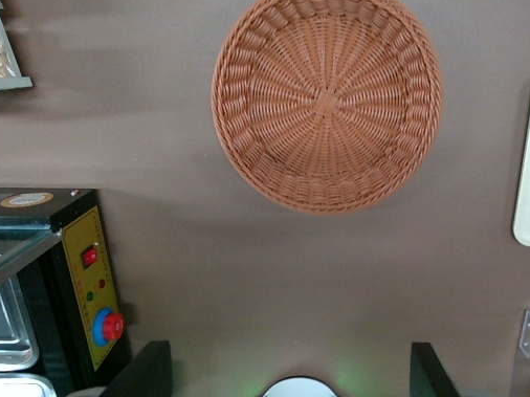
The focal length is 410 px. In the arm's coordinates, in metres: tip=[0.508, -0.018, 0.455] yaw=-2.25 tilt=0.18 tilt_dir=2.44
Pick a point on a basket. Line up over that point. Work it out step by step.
Basket: at (327, 92)
Spot straight below the gripper: (314, 148)
Offset right in the picture: about 0.019 m
Offset up in the picture: about 0.076 m
Picture right, in the arm's axes = (cos(yaw), sin(yaw)) = (cos(-2.25), sin(-2.25)) = (-0.628, -0.778)
Picture up, in the arm's axes = (-sin(yaw), cos(yaw)) = (0.778, -0.628)
Move = offset right * picture right + offset up * picture up = 0.019 * (-0.628, -0.778) + 0.076 * (0.778, -0.628) = (0.047, -0.063) m
Goal = tip + move = (0.508, -0.018) + (0.047, -0.063) = (0.555, -0.081) m
Distance to move = sqrt(0.047^2 + (-0.063)^2) = 0.079 m
Lined up to begin with (within 0.02 m)? 0.079 >= 0.02, so no
